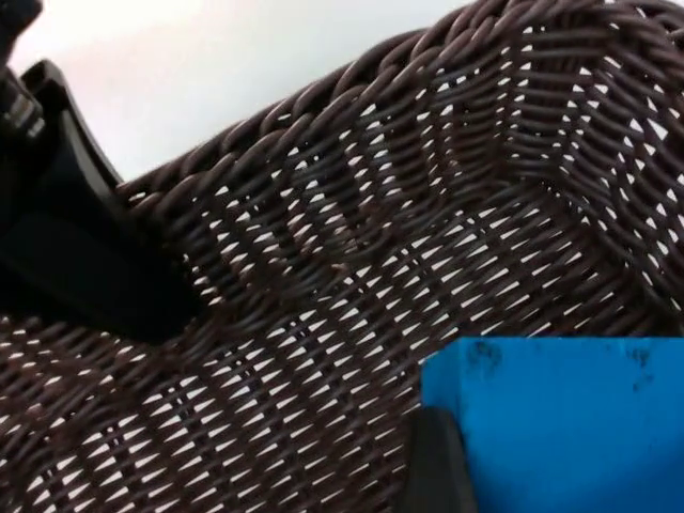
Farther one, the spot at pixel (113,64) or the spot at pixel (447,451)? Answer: the spot at pixel (113,64)
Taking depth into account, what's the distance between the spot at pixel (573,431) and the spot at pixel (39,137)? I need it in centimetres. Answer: 14.2 centimeters
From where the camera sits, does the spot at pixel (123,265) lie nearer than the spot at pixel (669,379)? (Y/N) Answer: N
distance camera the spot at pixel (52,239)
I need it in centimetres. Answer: 16.7 centimeters
